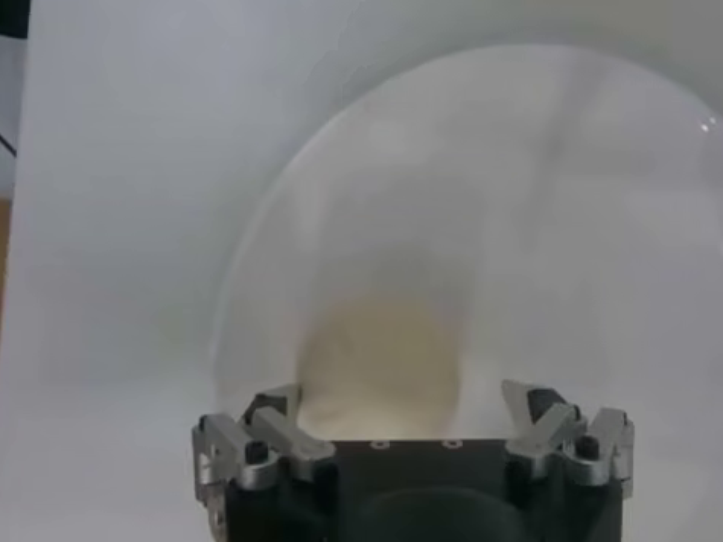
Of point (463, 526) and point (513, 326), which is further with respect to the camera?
point (513, 326)

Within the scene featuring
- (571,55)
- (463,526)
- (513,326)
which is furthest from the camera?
(513,326)

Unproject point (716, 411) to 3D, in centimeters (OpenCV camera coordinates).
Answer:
(19.7, 7.8, 26.6)

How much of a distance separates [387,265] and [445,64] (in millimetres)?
96

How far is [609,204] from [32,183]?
27.5cm

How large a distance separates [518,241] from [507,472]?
13.4 centimetres

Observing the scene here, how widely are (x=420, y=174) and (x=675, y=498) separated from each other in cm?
22.6

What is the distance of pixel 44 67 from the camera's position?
0.748 ft

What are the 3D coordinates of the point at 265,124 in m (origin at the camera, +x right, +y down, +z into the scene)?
(-0.045, -0.069, 0.238)

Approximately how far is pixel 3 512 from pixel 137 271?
0.410ft

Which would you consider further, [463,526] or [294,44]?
[294,44]

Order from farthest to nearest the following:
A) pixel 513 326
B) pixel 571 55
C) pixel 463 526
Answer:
pixel 513 326, pixel 571 55, pixel 463 526

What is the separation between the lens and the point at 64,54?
9.00 inches

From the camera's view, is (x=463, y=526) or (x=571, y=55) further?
(x=571, y=55)

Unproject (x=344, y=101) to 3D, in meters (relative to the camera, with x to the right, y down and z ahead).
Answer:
(-0.008, -0.081, 0.242)

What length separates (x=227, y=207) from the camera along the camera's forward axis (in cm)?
23.7

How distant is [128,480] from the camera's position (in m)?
0.24

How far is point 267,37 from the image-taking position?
0.24 metres

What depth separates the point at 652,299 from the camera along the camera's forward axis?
25.9 cm

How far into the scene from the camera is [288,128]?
24.0 cm

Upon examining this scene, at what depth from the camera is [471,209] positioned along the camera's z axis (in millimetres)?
246

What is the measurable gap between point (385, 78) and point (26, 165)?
168mm

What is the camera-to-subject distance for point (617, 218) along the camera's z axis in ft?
0.83
